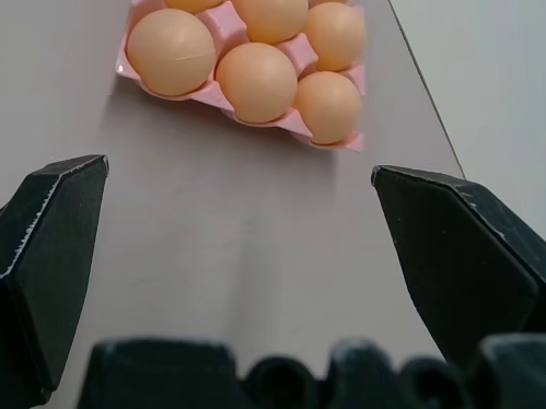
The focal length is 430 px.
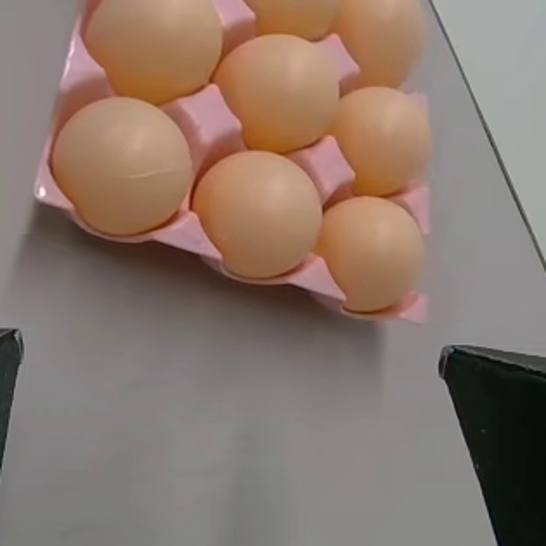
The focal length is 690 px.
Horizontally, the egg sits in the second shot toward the left.
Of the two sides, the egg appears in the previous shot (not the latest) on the left.
